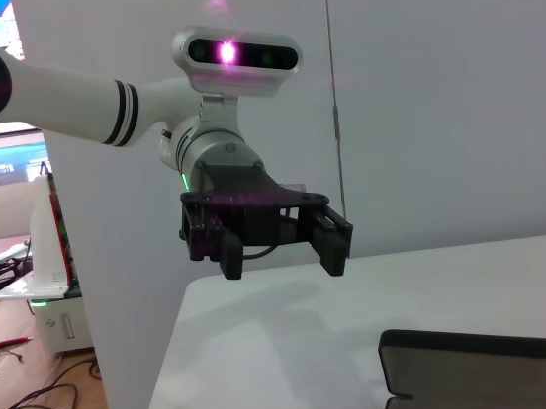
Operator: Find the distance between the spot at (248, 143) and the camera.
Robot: approximately 79 cm
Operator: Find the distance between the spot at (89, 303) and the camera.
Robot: approximately 85 cm
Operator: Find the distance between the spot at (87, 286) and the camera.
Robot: approximately 85 cm
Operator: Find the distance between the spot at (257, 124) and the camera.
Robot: approximately 78 cm
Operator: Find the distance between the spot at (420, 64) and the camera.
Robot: approximately 76 cm
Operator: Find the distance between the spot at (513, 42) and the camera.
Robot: approximately 75 cm
